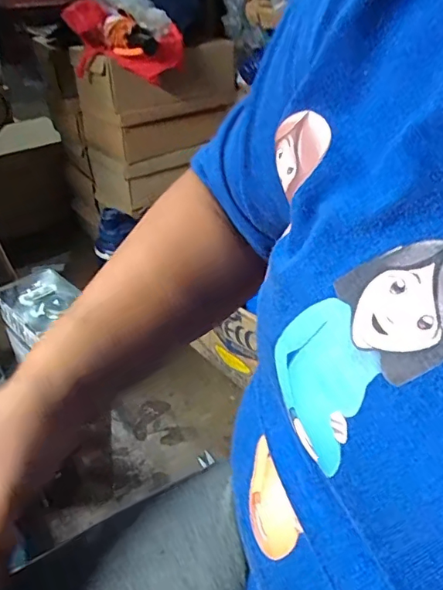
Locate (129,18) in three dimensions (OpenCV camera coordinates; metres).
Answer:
(-0.175, -0.529, 0.956)

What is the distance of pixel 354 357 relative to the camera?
0.155 meters

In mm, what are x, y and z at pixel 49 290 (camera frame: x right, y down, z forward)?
(-291, -7, 847)

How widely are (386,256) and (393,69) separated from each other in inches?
2.72

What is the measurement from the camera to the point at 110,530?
11.88 inches

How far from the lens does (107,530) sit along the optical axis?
0.303 m

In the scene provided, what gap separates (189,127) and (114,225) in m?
0.333

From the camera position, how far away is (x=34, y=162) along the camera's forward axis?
132.3 centimetres

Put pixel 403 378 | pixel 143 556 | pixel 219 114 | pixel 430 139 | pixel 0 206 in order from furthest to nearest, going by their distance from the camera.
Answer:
1. pixel 0 206
2. pixel 219 114
3. pixel 143 556
4. pixel 430 139
5. pixel 403 378

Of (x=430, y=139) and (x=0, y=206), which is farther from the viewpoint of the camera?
(x=0, y=206)

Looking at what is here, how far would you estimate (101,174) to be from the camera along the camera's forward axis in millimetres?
1177

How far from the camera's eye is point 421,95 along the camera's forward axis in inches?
6.66

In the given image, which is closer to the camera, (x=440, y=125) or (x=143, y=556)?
(x=440, y=125)

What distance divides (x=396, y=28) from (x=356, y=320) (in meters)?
0.105

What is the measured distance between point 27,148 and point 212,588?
1244 millimetres

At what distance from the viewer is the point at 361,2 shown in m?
0.179

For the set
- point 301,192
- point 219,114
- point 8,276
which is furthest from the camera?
point 219,114

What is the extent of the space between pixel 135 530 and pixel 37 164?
4.020 feet

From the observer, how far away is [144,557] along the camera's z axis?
277mm

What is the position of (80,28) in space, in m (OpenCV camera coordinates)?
(-0.279, -0.526, 0.990)

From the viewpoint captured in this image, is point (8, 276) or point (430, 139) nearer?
point (430, 139)

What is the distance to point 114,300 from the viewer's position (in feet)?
0.997

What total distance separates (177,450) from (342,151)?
74.4 cm
